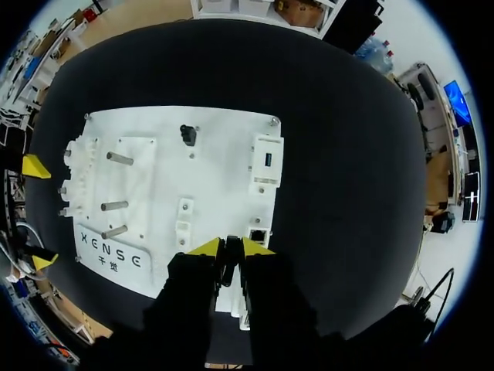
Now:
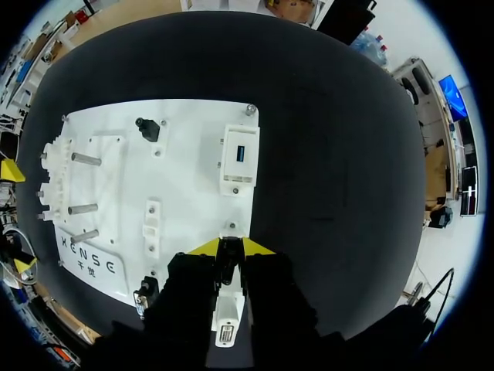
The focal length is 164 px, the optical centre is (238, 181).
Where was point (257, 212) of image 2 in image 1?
[278, 210]
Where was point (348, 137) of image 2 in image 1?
[356, 145]
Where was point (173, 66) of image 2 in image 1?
[201, 76]
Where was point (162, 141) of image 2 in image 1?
[197, 145]
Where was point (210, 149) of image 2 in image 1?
[240, 154]
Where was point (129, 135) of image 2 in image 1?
[163, 138]
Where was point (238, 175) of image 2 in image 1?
[266, 177]
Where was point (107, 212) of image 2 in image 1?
[138, 208]
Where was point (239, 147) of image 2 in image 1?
[267, 154]
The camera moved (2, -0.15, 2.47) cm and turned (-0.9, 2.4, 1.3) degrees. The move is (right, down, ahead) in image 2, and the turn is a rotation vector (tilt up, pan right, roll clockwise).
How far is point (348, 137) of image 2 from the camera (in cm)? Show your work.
Same point in image 1: (356, 145)
Lens distortion: too large to triangulate
Depth: about 16.6 cm
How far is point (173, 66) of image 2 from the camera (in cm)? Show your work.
Same point in image 1: (201, 76)
Lens distortion: too large to triangulate
Depth: about 15.3 cm
